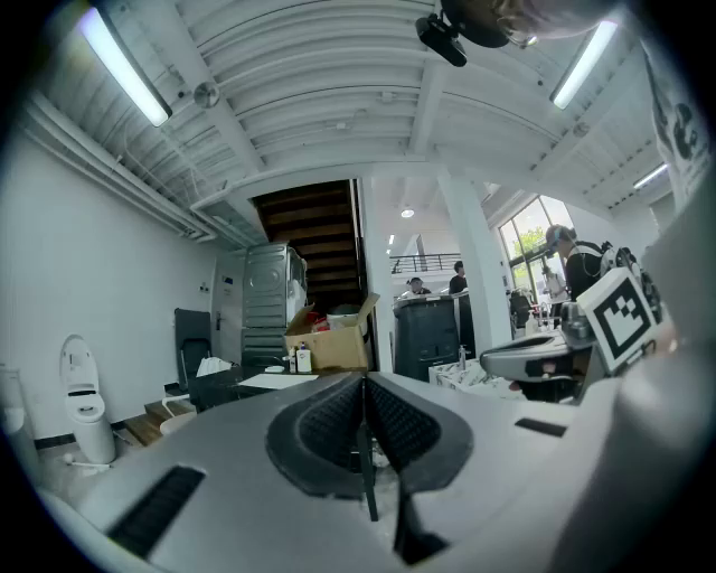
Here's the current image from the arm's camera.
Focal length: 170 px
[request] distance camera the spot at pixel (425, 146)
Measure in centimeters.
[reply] 129.7
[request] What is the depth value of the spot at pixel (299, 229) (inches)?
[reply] 89.9
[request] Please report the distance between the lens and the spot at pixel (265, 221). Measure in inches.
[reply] 82.2
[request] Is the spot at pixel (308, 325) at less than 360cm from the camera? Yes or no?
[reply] Yes
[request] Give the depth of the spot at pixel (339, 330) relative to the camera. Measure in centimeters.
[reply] 108.7
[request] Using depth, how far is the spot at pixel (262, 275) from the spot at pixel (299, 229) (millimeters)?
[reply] 1063
